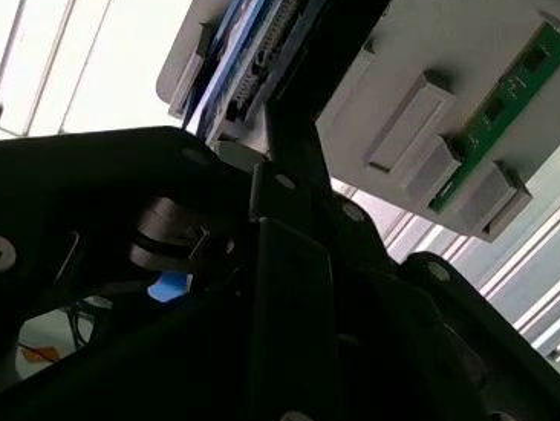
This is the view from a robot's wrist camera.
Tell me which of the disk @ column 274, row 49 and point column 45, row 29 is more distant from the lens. point column 45, row 29
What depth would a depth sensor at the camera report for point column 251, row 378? 7.0 cm
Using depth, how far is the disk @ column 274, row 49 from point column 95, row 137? 5.9 cm
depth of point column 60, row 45 30.0 cm
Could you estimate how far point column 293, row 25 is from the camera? 14.3 cm
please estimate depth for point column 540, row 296 40.5 cm
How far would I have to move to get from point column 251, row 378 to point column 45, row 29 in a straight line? 27.6 cm
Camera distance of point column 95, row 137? 10.5 cm
